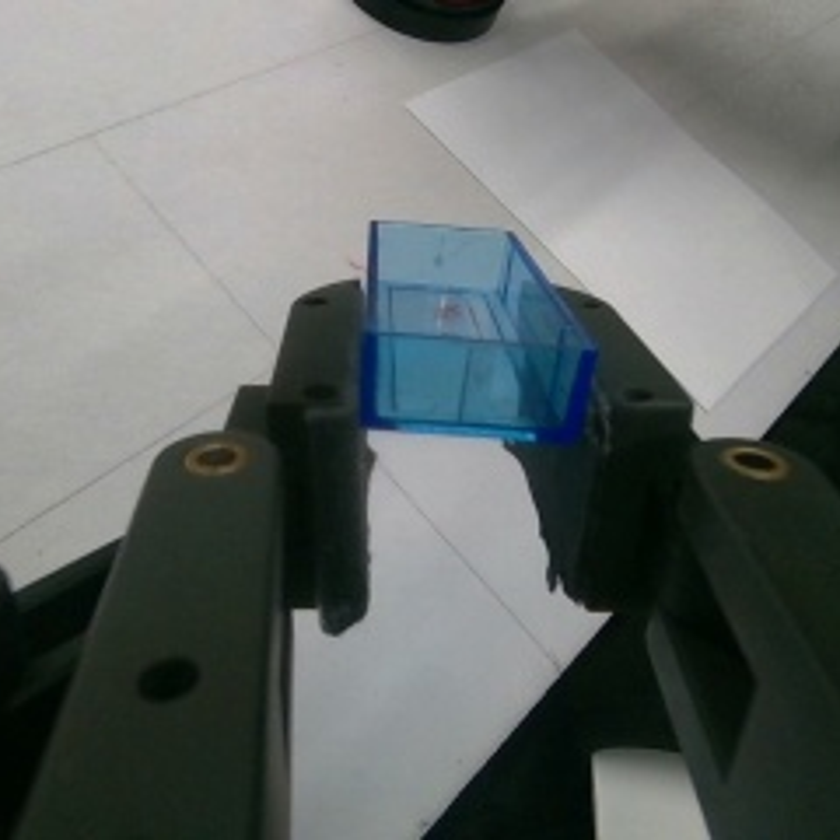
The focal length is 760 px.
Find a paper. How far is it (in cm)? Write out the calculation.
Position in the image: (677, 246)
Edges: (494, 64), (771, 341)
Apparent span = sqrt((771 - 494)^2 + (341 - 64)^2) = 392 px
Real span: about 14.8 cm
Distance from the camera = focal length * real span / apparent span = 760 * 14.8 / 392 = 28.7 cm
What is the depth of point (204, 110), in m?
0.241
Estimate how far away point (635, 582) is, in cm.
9.3
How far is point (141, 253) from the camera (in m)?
0.210
